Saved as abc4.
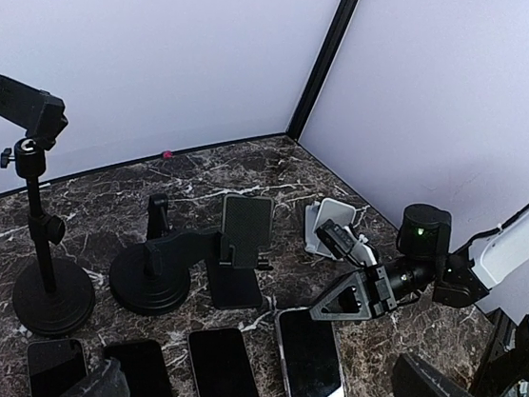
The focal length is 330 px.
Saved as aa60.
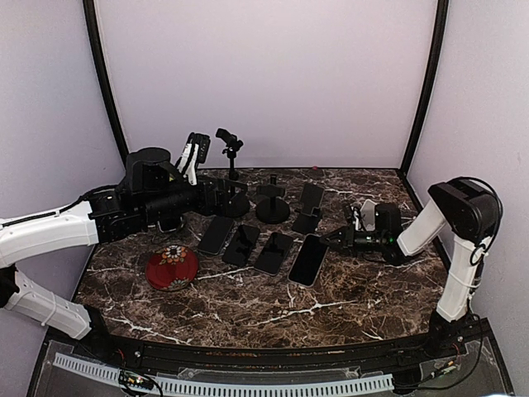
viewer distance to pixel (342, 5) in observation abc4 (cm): 70
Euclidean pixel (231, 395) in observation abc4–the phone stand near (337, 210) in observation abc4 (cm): 34
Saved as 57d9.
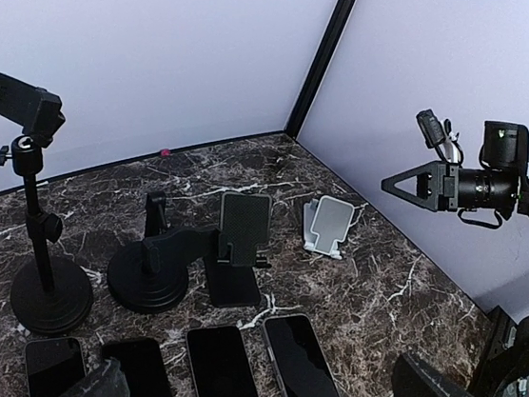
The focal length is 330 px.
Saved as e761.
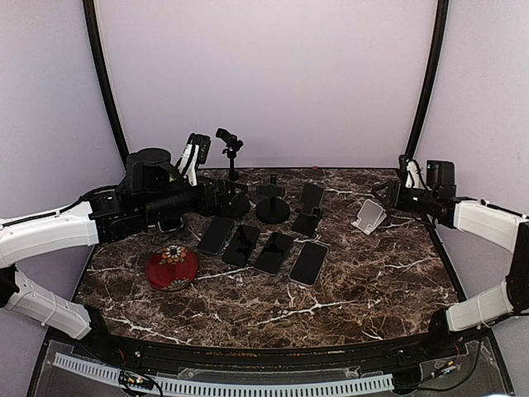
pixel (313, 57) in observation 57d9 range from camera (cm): 79
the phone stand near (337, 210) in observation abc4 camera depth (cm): 54
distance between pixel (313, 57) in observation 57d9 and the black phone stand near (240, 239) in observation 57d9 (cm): 59
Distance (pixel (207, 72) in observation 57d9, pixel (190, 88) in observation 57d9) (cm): 5
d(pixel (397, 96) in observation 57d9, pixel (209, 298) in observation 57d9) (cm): 60
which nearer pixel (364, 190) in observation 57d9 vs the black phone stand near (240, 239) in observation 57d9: black phone stand near (240, 239) in observation 57d9
